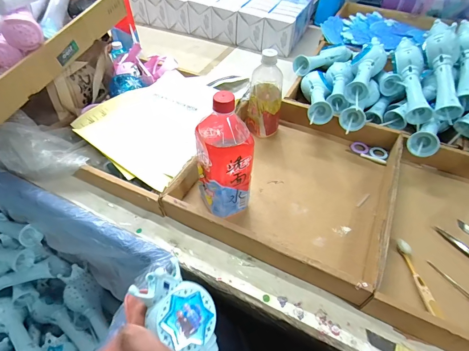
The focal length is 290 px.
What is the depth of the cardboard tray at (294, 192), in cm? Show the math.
Edge pixels: (172, 184), (380, 283)
True span: about 44.6 cm
Span in the image = sqrt((380 - 172)^2 + (283 - 184)^2) = 230 px
Distance = focal length * true span / span in the image = 290 * 44.6 / 230 = 56.2 cm
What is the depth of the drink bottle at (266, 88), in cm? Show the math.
Edge pixels: (271, 48), (260, 137)
True span: about 19.0 cm
Span in the image = sqrt((271 - 260)^2 + (137 - 48)^2) = 90 px
Distance = focal length * true span / span in the image = 290 * 19.0 / 90 = 61.2 cm
